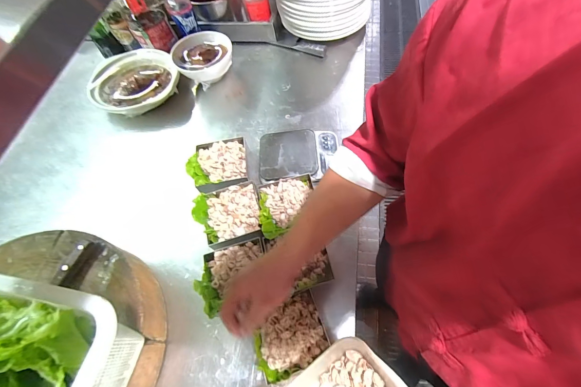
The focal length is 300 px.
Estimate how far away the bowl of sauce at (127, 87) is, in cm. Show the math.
Opposite edges: (87, 84), (178, 83)
Physical span ≈ 27.9 cm
Span in pixels = √((178 − 87)² + (84 − 83)²) = 91 px
Distance from the camera = focal length × physical span ÷ span in pixels = 300 × 27.9 ÷ 91 = 92.0 cm
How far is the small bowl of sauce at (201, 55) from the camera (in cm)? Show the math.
Opposite edges: (170, 55), (232, 55)
Physical span ≈ 19.0 cm
Span in pixels = 232 − 170 = 62 px
Distance from the camera = focal length × physical span ÷ span in pixels = 300 × 19.0 ÷ 62 = 91.9 cm
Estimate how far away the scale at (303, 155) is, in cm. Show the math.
Opposite edges: (258, 150), (337, 148)
Physical span ≈ 19.8 cm
Span in pixels = √((337 − 258)² + (150 − 148)²) = 79 px
Distance from the camera = focal length × physical span ÷ span in pixels = 300 × 19.8 ÷ 79 = 75.2 cm
